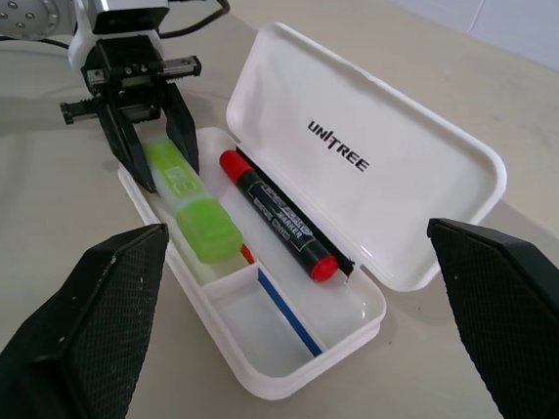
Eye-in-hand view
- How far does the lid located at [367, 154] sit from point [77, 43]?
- Approximately 19.2cm.
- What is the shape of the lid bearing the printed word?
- It is an elongated rectangle with rounded corners.
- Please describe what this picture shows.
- A robotic gripper is holding a bright green object over an open white case that contains a black and red marker, while the dark fingers of another gripper appear at the edges of the view.
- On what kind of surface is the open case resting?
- It is resting on a smooth, pale beige surface.
